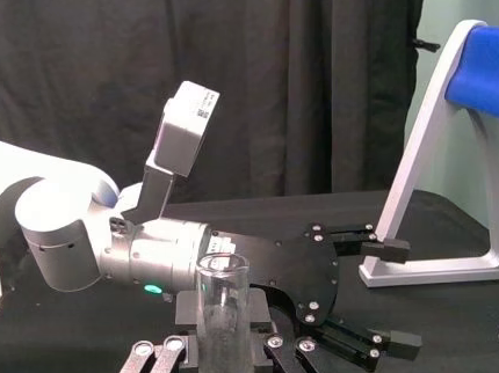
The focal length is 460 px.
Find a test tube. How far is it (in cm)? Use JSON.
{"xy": [224, 324], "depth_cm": 14.4}
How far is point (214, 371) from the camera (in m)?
0.143
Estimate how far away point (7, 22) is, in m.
1.209
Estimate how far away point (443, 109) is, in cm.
43.4
